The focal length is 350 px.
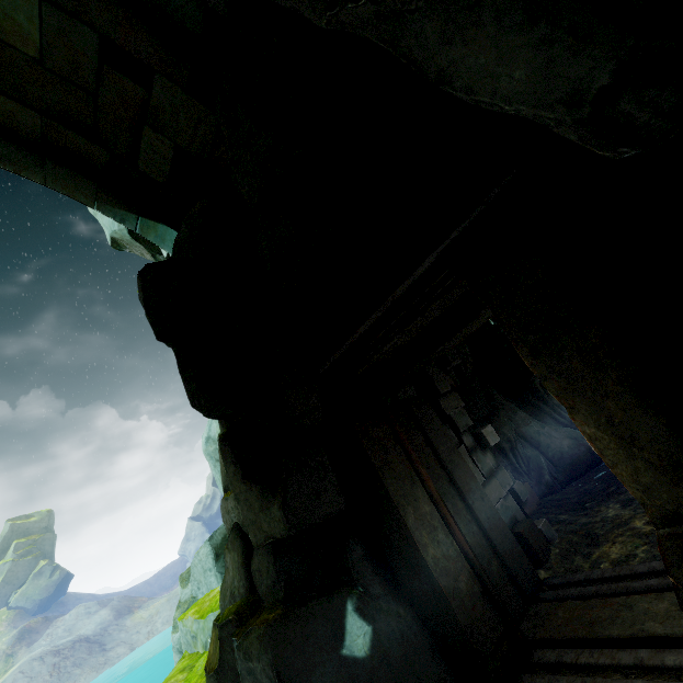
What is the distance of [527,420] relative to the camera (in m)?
9.12

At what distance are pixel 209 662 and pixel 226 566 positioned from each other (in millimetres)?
1392

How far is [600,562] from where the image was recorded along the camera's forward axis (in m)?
4.62

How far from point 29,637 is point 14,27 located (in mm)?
59260

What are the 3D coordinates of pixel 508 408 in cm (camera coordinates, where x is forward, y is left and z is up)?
(922, -438, -175)

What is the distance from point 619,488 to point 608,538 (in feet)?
6.14

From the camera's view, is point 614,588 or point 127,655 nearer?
point 614,588

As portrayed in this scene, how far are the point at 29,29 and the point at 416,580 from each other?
8.00m

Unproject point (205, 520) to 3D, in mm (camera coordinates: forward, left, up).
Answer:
(70274, 27051, -35500)

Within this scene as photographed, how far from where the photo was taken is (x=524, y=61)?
1.38m

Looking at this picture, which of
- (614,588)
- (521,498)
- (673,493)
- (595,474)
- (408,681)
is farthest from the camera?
(595,474)

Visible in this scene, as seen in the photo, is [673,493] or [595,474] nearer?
[673,493]

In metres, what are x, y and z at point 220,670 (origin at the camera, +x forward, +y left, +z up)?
(5.20, 1.77, -4.81)

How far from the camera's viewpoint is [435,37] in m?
1.56

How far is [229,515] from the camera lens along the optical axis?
5.98m

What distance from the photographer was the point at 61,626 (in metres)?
41.0

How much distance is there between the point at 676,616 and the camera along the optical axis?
312cm

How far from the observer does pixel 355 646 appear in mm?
3798

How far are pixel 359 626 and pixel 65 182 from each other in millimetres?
7559

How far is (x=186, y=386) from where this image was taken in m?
4.50

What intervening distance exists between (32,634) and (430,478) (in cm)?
5916

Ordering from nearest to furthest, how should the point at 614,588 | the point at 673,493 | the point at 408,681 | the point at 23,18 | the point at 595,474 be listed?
the point at 673,493 → the point at 408,681 → the point at 614,588 → the point at 23,18 → the point at 595,474

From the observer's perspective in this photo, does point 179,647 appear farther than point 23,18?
Yes
